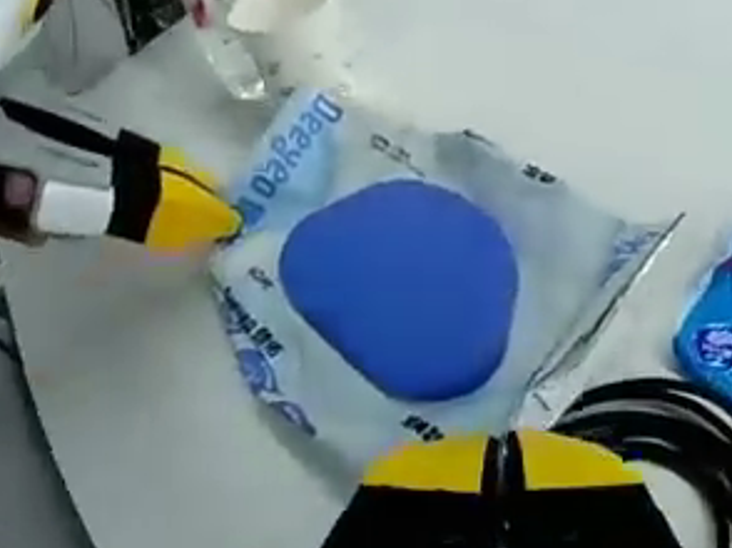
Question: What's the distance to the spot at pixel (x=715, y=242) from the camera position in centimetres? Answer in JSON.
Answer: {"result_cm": 19.8}

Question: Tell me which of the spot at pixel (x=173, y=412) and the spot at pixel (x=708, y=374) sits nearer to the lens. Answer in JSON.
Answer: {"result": "spot at pixel (x=708, y=374)"}

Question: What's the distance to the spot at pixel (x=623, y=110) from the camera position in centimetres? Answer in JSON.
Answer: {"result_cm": 25.5}

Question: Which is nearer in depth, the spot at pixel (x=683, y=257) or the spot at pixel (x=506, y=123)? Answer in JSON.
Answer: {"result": "spot at pixel (x=683, y=257)"}

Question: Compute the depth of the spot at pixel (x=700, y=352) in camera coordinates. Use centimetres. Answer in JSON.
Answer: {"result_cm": 17.2}

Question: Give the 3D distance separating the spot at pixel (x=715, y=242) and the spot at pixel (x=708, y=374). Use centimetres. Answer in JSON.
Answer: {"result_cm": 6.8}

